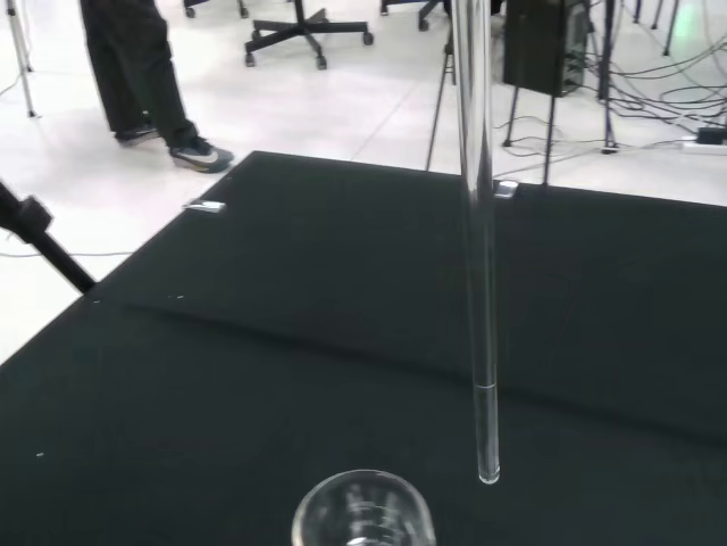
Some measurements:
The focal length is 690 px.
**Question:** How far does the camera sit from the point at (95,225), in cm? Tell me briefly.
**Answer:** The distance between the lens and the point at (95,225) is 219.3 cm.

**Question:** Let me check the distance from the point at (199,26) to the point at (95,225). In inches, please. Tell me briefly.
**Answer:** The estimated distance from the point at (95,225) to the point at (199,26) is 74.3 in.

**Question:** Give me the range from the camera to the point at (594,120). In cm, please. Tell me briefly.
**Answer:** The distance from the camera to the point at (594,120) is 252.6 cm.

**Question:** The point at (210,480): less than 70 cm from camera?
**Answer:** Yes.

